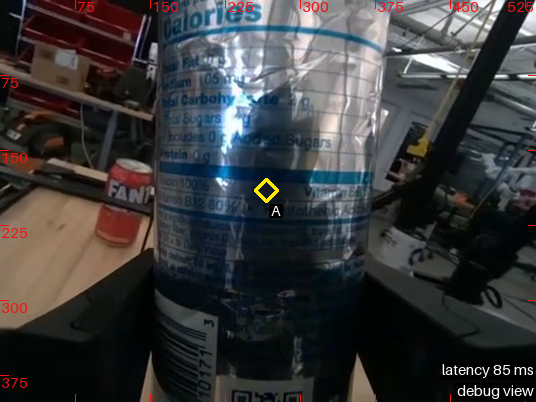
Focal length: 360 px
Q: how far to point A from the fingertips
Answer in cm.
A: 4.5
